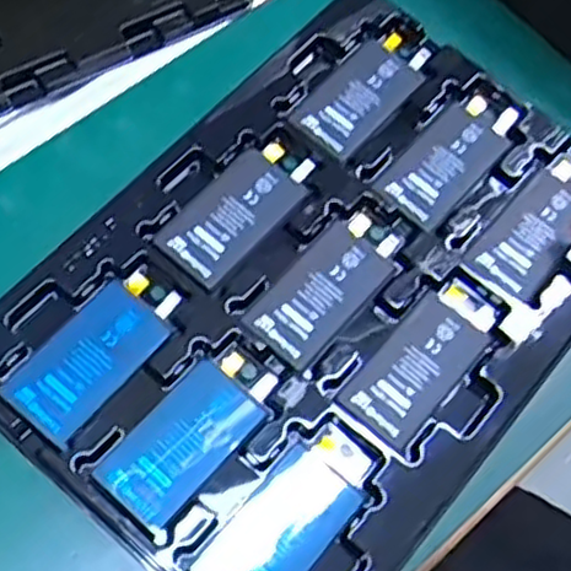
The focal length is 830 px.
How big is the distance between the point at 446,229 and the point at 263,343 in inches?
4.81

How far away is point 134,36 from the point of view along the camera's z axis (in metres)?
0.478

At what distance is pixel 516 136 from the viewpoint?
49.4 centimetres

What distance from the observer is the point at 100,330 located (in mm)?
409

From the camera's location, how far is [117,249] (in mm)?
422

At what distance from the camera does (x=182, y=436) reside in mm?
398

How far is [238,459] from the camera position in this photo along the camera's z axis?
396 millimetres

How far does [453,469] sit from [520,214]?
0.497ft

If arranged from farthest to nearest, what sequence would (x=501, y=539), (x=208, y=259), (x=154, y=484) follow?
(x=501, y=539)
(x=208, y=259)
(x=154, y=484)

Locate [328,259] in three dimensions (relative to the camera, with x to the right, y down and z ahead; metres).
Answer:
(0.022, -0.013, 0.443)

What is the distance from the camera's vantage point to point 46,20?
47.8cm

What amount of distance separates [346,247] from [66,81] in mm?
181

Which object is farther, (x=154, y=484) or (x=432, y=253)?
(x=432, y=253)

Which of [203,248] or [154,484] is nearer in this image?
[154,484]

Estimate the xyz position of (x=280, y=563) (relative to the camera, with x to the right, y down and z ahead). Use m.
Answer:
(-0.002, 0.128, 0.378)

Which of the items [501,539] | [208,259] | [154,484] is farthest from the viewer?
[501,539]

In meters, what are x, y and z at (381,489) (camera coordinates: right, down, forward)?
(0.045, 0.096, 0.389)

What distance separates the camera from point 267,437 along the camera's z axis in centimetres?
40.0

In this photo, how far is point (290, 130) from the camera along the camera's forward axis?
0.471 m

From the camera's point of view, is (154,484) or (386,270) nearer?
(154,484)

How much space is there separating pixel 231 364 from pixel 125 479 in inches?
3.05

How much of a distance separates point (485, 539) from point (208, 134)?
0.282m

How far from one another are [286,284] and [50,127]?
0.156 m
